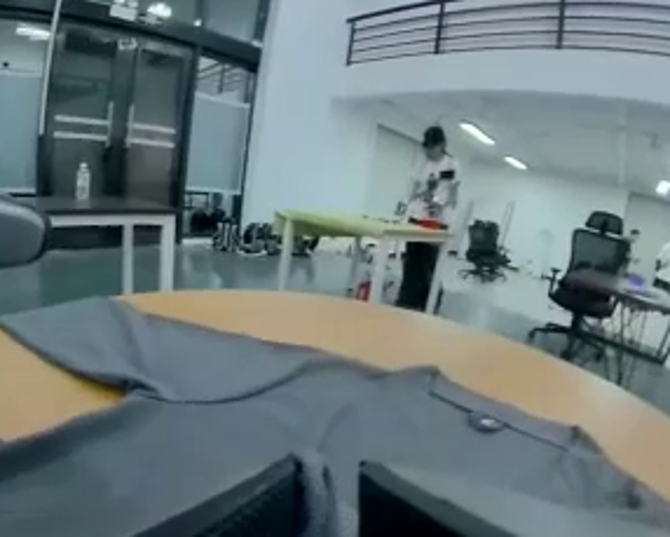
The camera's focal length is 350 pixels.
Query: Compared with the spot at pixel (347, 66), is the spot at pixel (228, 50) farther from the camera?
[A] Yes
[B] No
Result: [B]
Query: between the spot at pixel (141, 181) and the spot at pixel (87, 66) which is further from camera
[A] the spot at pixel (141, 181)
[B] the spot at pixel (87, 66)
Result: [A]
Query: From this vantage point, how far off is the spot at pixel (446, 399)?
[A] 0.2m
[B] 0.4m
[C] 0.7m
[D] 0.1m
Result: [B]
Query: If I'm looking through this camera, how far away is the spot at pixel (319, 153)?
[A] 5.4m
[B] 2.0m
[C] 3.3m
[D] 8.8m
Result: [A]
Query: The spot at pixel (591, 301): more than 6m from the lens or not?
[A] Yes
[B] No
Result: [B]
